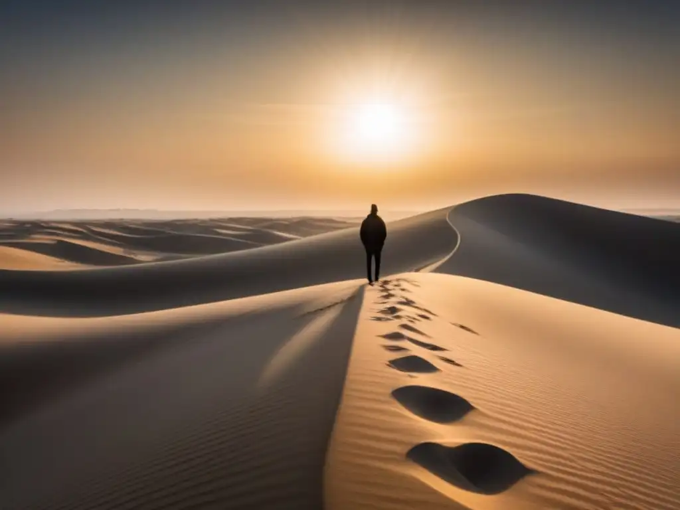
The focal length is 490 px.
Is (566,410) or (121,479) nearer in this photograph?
(121,479)

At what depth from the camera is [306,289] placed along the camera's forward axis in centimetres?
1160

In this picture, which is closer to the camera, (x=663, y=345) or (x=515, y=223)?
(x=663, y=345)

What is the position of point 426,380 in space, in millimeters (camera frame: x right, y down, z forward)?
(732, 1058, 4168)

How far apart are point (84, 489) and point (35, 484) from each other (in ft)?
3.40

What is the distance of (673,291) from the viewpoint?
72.8 ft

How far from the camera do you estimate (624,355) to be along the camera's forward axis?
7559mm

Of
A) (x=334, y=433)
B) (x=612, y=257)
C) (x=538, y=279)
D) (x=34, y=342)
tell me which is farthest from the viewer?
(x=612, y=257)

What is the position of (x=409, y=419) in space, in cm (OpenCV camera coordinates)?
(46, 109, 326)

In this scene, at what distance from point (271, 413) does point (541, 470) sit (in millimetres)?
1731

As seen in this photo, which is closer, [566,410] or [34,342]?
[566,410]

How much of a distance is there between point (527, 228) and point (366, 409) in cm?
2615

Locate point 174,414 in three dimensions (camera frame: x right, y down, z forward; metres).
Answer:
(-1.38, 1.32, 4.09)

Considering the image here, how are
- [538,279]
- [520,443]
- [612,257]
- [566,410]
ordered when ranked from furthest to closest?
[612,257]
[538,279]
[566,410]
[520,443]

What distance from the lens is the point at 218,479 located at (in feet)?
8.38

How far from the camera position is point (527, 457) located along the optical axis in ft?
10.2

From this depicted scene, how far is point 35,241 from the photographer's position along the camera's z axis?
43219mm

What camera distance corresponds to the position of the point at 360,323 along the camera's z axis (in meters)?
6.03

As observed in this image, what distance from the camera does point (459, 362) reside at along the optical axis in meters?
5.07

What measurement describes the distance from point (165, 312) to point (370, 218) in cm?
476

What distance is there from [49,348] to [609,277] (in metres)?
22.7

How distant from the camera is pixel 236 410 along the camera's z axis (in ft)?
11.7

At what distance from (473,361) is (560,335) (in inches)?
151
